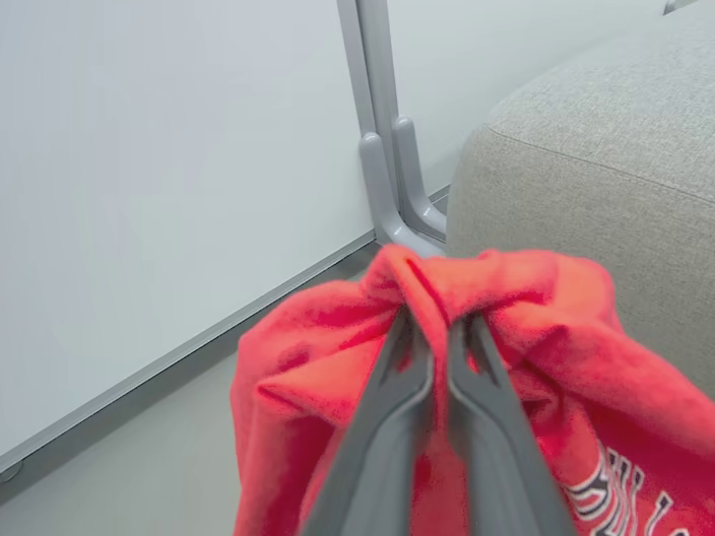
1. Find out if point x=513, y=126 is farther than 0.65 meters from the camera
No
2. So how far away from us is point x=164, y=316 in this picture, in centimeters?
Its depth is about 65.0 centimeters.
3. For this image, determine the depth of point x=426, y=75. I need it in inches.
Approximately 30.3 inches.
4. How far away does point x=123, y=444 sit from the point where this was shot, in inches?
The camera is 26.2 inches from point x=123, y=444.
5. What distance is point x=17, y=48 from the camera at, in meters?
0.461 meters, roughly.
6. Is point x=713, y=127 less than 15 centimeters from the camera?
No
